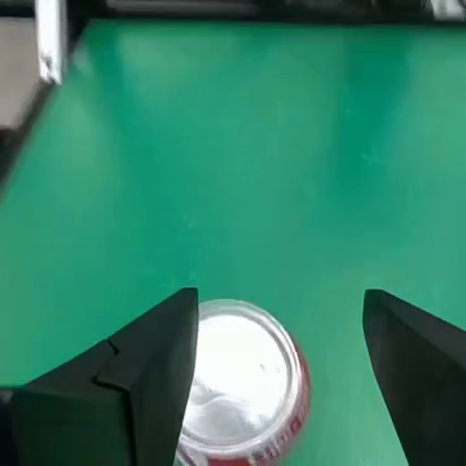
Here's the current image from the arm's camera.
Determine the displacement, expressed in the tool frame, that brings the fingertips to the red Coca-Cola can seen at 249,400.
0.9 centimeters left, 4.9 centimeters down and 2.0 centimeters forward
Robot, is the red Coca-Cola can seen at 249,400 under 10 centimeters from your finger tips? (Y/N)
Y
